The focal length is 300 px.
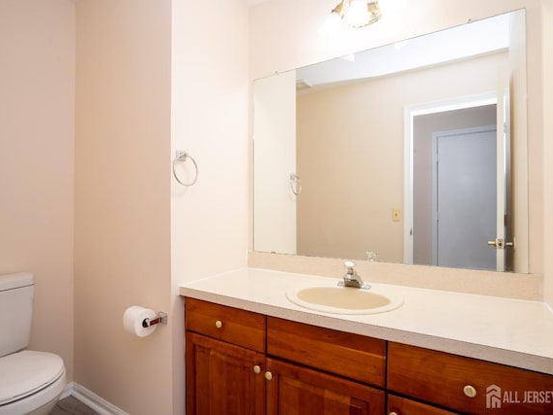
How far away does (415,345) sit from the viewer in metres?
0.88

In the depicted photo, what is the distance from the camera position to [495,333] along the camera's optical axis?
861 millimetres

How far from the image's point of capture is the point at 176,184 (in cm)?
141

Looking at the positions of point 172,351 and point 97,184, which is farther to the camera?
point 97,184

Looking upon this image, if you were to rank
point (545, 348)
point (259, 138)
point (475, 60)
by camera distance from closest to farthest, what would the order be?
point (545, 348)
point (475, 60)
point (259, 138)

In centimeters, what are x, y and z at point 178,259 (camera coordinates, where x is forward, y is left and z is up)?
(141, 47, -24)

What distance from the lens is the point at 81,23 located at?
74.5 inches

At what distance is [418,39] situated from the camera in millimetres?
1375

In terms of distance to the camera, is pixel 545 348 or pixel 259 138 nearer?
pixel 545 348

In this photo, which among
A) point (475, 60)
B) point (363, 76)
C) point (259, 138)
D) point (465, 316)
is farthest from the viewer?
point (259, 138)

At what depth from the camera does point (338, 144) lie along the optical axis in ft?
5.36

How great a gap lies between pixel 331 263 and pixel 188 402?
0.97 meters

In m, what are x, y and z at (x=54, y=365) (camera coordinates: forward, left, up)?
(1.39, 1.03, -0.74)

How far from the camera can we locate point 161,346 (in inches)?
56.4

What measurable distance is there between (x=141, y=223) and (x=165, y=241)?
21 centimetres

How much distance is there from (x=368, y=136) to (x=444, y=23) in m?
0.57

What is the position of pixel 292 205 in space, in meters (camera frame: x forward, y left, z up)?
(1.77, -0.09, 0.01)

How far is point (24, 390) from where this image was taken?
121 cm

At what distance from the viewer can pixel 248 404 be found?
1.22 metres

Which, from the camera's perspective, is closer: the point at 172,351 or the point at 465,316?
the point at 465,316

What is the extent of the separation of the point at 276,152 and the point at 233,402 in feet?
4.31

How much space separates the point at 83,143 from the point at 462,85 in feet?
6.97

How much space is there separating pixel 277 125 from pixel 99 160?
1.08 m
